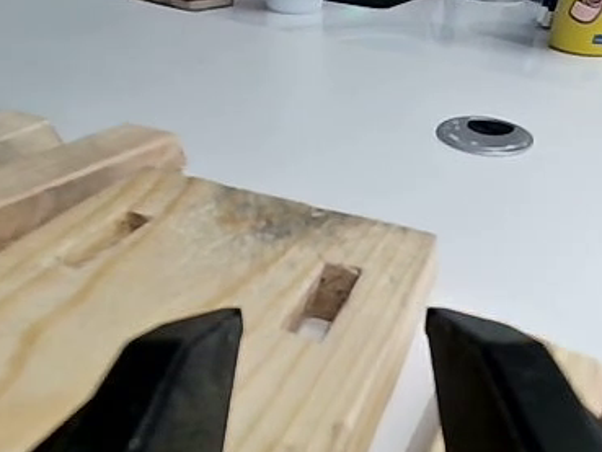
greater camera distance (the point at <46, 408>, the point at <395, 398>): point at <395, 398>
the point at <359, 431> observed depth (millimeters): 119
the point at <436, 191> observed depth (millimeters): 261
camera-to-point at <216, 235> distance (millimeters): 181
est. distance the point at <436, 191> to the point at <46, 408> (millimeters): 206
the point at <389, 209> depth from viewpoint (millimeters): 245
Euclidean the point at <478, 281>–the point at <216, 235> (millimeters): 105
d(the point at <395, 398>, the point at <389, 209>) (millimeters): 118
